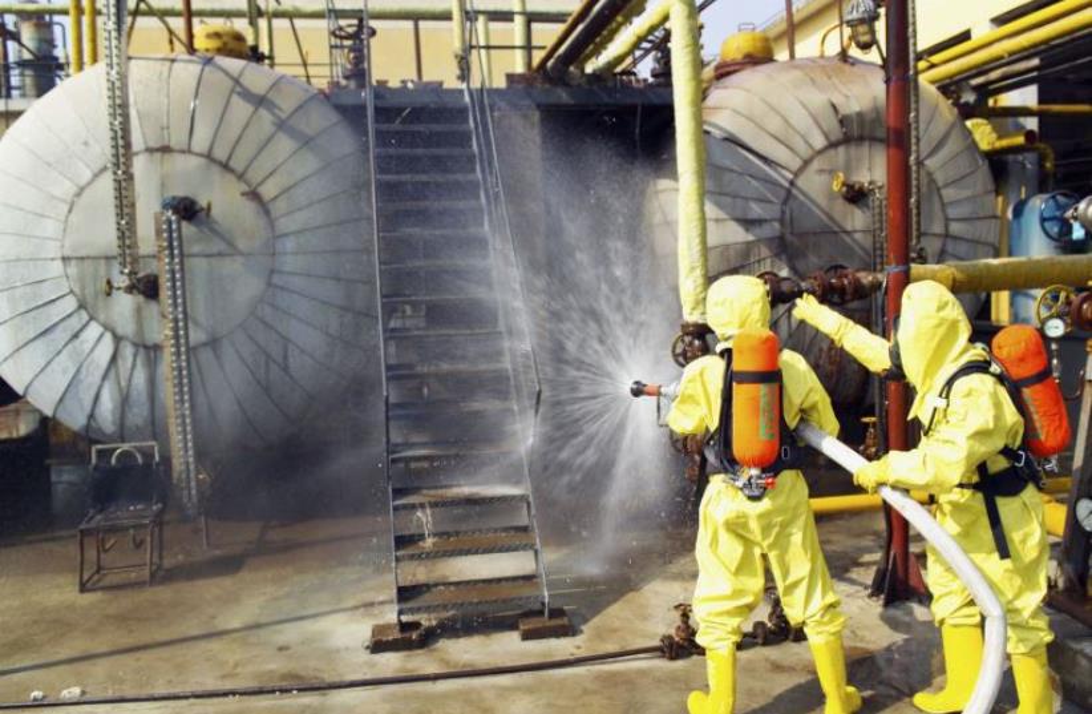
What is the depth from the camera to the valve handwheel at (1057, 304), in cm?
509.0
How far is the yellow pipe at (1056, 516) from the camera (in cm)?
559.8
